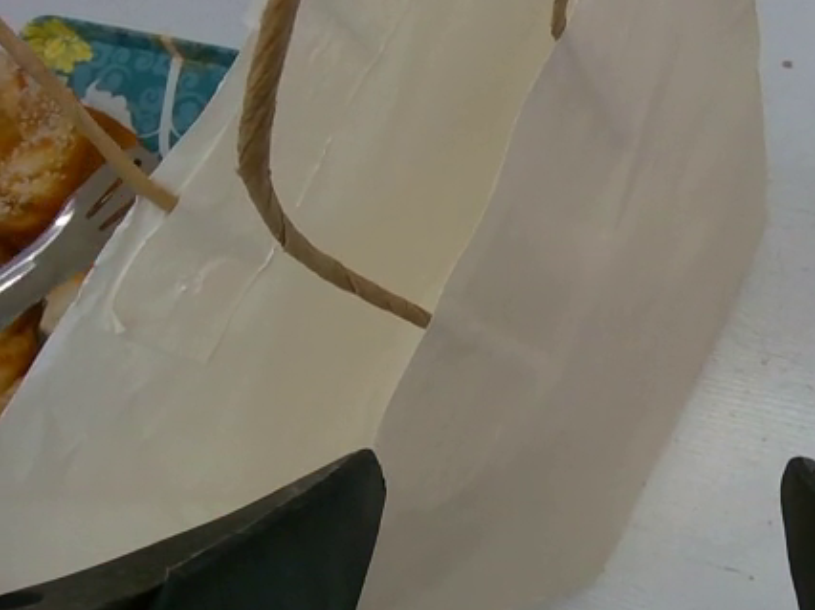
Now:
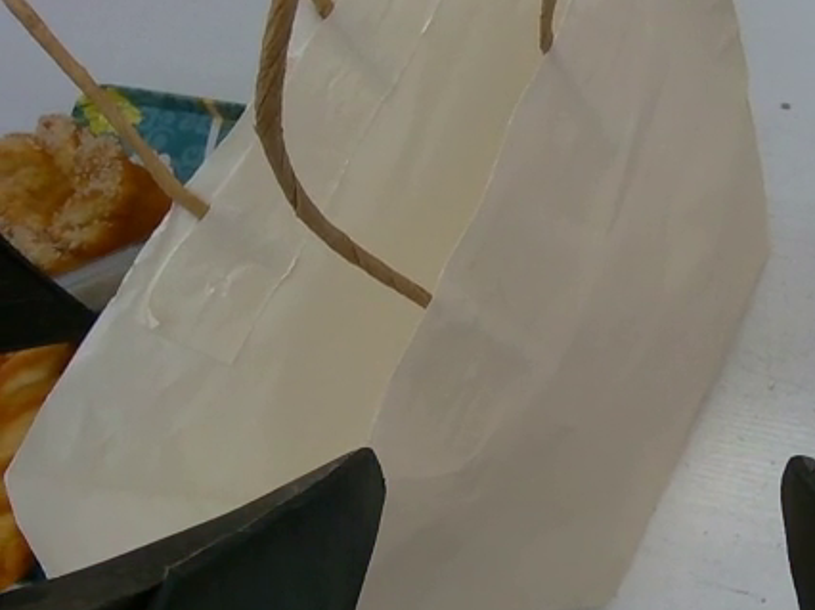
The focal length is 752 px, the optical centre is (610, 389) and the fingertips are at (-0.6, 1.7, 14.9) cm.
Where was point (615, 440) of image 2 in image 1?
[611, 429]
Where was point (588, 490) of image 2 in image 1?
[583, 481]
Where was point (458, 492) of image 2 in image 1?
[457, 511]
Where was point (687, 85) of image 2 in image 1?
[703, 60]
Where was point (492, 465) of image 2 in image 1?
[492, 478]
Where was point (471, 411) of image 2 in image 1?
[472, 429]
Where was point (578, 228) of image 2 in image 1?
[585, 228]
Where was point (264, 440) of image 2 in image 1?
[245, 445]
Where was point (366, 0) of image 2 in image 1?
out of view
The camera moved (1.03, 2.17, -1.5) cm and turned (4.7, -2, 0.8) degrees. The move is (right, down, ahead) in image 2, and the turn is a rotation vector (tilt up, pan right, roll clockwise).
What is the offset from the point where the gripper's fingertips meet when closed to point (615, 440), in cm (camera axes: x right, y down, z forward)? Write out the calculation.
Match in image 1: (611, 429)
Lens distortion: small
With the camera's turn undone = (611, 429) rotated by (-4.7, 2, -0.8) degrees = (638, 491)
Parallax in y = 491 - 440 = 51 px
Pixels from centre = 491 - 389 = 102 px
Depth = (focal length * move down - pixels from centre * move ahead) / parallax = (752 * 2.17 - 102 * (-1.5)) / 51 = (1631.84 - (-153)) / 51 = 1784.84 / 51 = 35.0 cm
Right of the camera = (x - centre x) * depth / focal length = (615 - 610) * 35.0 / 752 = 0.2 cm
Down from the camera = (y - centre y) * depth / focal length = (440 - 389) * 35.0 / 752 = 2.4 cm
Offset = (right, down, depth) - fingertips = (0.2, 2.4, 35.0) - (-0.6, 1.7, 14.9) = (0.8, 0.7, 20.1) cm
Between the fingers? no
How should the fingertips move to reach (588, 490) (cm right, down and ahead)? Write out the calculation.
Match in image 1: (583, 481)
Lens distortion: small
With the camera's turn undone = (583, 481) rotated by (-4.7, 2, -0.8) degrees = (611, 545)
Parallax in y = 545 - 490 = 55 px
Pixels from centre = 545 - 389 = 156 px
Depth = (focal length * move down - pixels from centre * move ahead) / parallax = (752 * 2.17 - 156 * (-1.5)) / 55 = (1631.84 - (-234)) / 55 = 1865.84 / 55 = 33.9 cm
Right of the camera = (x - centre x) * depth / focal length = (588 - 610) * 33.9 / 752 = -1.0 cm
Down from the camera = (y - centre y) * depth / focal length = (490 - 389) * 33.9 / 752 = 4.6 cm
Offset = (right, down, depth) - fingertips = (-1.0, 4.6, 33.9) - (-0.6, 1.7, 14.9) = (-0.4, 2.9, 19.0) cm
Between the fingers? no
